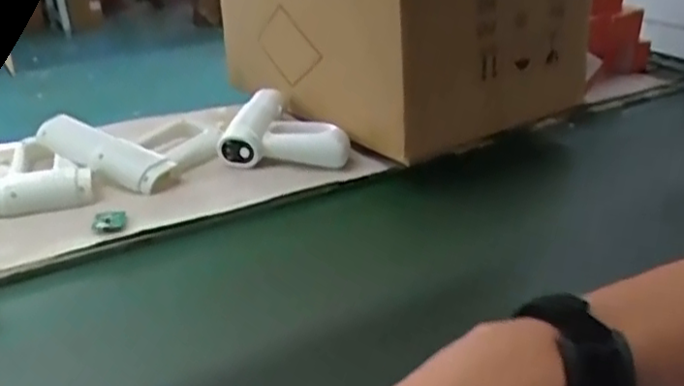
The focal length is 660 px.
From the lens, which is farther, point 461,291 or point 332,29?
point 461,291

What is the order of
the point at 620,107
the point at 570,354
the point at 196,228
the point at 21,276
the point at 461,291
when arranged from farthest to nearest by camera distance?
the point at 620,107
the point at 461,291
the point at 196,228
the point at 21,276
the point at 570,354

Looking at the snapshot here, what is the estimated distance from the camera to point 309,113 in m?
1.091

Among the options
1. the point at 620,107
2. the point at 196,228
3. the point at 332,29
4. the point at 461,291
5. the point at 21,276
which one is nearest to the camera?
the point at 21,276

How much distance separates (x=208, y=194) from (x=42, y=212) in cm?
20.2

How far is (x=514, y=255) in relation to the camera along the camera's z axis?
100.8 centimetres

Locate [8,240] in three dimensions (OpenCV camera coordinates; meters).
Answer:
(-0.390, 0.055, 0.776)

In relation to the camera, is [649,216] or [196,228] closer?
[196,228]

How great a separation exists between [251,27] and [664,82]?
0.771m

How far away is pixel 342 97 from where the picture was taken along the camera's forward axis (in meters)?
0.981

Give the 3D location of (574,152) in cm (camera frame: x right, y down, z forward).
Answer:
(36.3, -6.3, 103.8)

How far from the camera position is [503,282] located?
102.9 cm

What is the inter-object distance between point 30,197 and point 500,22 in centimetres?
60.7

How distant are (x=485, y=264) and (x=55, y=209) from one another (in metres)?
0.603

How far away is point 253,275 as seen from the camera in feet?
2.661

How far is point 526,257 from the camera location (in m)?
1.008

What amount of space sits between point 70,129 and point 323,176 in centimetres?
34.7

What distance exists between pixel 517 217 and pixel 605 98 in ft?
1.063

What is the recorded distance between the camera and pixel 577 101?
112.2cm

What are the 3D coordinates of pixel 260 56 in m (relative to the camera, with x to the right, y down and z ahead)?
(-0.139, -0.231, 1.127)

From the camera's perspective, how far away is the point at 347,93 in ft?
3.167

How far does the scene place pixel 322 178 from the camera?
0.878 m

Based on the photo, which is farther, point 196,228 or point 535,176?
point 535,176
